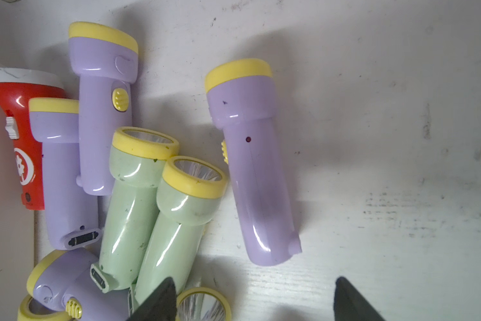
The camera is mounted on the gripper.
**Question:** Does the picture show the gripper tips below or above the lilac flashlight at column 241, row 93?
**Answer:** below

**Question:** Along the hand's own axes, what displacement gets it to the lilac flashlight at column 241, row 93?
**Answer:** 9 mm to the left, 66 mm up, 68 mm forward

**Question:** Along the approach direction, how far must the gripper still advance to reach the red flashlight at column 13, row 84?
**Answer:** 122 mm

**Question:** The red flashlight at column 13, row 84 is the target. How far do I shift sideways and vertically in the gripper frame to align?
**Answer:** 201 mm to the left, 64 mm up

